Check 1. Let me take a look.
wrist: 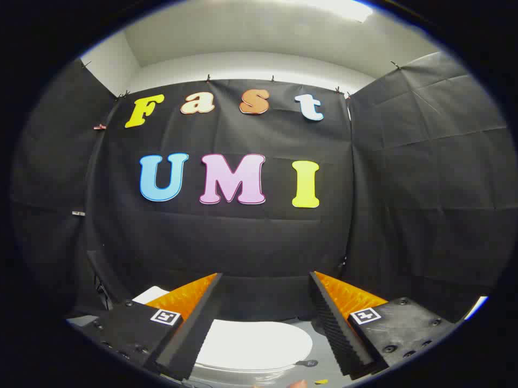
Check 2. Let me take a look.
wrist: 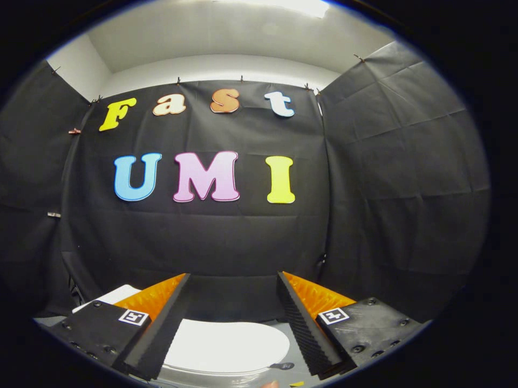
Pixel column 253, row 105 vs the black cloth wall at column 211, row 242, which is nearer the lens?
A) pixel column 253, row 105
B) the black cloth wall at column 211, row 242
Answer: B
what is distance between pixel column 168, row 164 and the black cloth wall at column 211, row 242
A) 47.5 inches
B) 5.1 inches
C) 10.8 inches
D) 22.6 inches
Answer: D
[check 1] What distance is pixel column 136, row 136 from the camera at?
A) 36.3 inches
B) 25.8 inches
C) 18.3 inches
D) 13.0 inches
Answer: A
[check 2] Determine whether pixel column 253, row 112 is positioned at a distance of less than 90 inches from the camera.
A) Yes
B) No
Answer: A
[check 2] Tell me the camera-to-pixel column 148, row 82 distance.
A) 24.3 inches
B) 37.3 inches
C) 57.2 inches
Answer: B
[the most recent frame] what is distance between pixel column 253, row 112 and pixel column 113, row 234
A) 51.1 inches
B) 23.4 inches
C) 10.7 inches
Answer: A
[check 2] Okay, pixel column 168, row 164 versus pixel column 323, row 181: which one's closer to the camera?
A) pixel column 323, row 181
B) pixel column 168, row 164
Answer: B
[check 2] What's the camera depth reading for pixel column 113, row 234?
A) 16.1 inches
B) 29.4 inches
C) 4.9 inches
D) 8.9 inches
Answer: B
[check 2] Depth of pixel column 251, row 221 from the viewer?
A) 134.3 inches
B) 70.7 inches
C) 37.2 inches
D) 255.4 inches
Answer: C
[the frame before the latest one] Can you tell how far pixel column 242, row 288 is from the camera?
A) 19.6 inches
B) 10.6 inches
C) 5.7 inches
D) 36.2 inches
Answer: D
